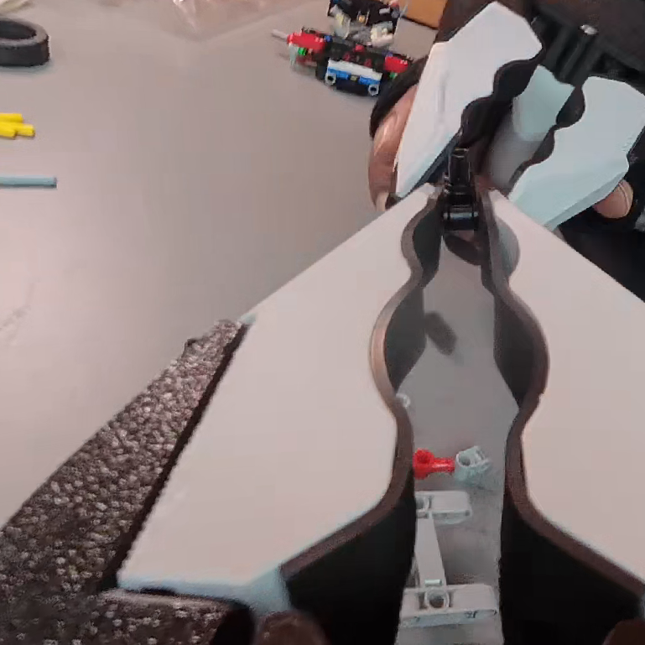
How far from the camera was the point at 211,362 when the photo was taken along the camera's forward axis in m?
0.095

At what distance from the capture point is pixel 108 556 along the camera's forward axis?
0.074 m

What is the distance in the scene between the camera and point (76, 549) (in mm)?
75

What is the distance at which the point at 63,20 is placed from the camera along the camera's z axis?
0.490 m

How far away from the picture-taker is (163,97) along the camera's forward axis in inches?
17.27

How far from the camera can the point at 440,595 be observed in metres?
0.204

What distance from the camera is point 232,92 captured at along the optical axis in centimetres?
46.1

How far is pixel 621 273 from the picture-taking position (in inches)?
14.08
